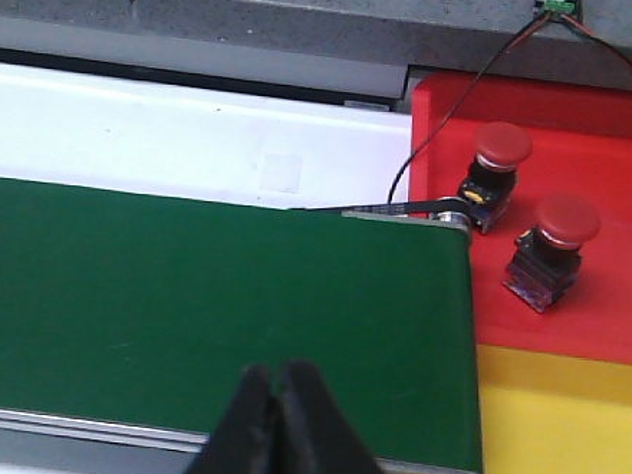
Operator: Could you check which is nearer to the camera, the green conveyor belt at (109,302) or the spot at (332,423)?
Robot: The spot at (332,423) sits closer.
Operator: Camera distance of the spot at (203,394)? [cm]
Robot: Roughly 35.2 centimetres from the viewpoint.
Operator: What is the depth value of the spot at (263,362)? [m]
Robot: Estimated at 0.366 metres.
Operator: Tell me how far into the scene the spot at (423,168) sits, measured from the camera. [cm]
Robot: Roughly 51.7 centimetres from the viewpoint.
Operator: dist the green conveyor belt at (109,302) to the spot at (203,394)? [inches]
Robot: 3.0 inches or so.
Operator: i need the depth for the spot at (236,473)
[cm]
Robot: Its depth is about 8.0 centimetres.
